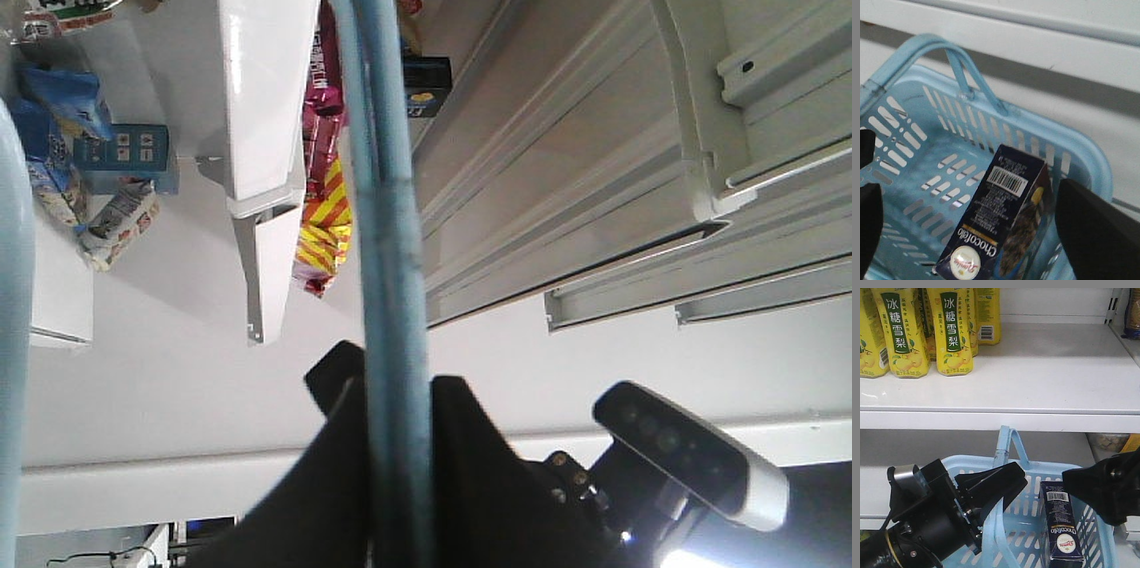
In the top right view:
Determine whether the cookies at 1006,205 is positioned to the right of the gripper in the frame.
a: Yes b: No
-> a: Yes
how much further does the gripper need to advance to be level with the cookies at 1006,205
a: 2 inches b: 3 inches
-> b: 3 inches
